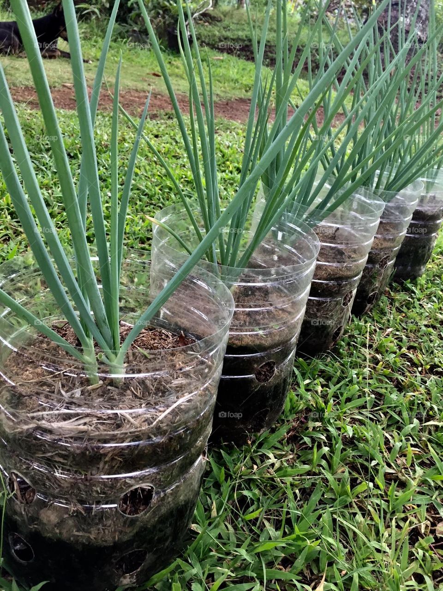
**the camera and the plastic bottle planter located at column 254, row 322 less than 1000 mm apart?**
yes

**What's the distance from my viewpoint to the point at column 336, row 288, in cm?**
80.7

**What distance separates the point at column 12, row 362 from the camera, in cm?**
59.7

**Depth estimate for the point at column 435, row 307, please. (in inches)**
38.0

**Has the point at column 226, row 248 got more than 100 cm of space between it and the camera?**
no

